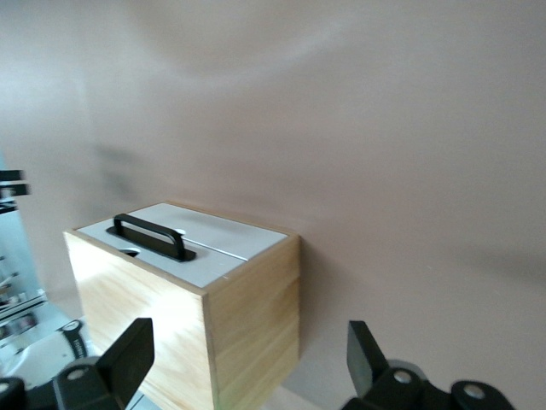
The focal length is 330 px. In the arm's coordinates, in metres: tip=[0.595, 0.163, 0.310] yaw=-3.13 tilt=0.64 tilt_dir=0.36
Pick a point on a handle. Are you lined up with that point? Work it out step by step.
Handle: pixel (175, 249)
Going straight down, the gripper lands at: (406, 187)
Error right in the picture ≈ -0.260 m
Error up in the picture ≈ -0.090 m
Picture right, in the arm's axes = (cos(yaw), sin(yaw)) = (cos(-3.13), sin(-3.13)) = (-1.000, -0.012)
Picture up, in the arm's axes = (-sin(yaw), cos(yaw)) = (0.012, -1.000)
Move = error right * picture right + error up * picture up = -0.260 * (-1.000, -0.012) + (-0.090) * (0.012, -1.000) = (0.259, 0.093) m
Target = tip + move = (0.595, 0.163) + (0.259, 0.093) = (0.854, 0.256) m
Length of the move = sqrt(0.259^2 + 0.093^2) = 0.275 m
Lined up (within 0.02 m)? 0.275 >= 0.02, so no
